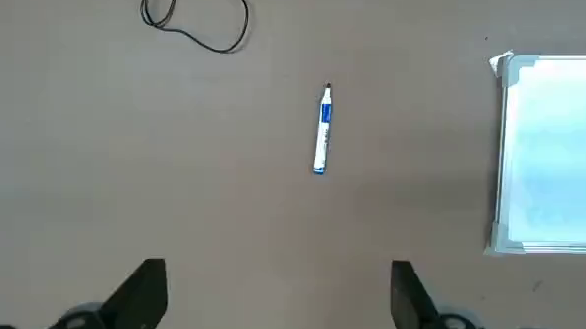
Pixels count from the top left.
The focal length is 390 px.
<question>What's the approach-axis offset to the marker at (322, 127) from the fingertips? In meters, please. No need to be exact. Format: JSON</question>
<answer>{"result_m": 0.43}</answer>
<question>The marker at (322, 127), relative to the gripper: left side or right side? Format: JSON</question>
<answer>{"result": "right"}</answer>
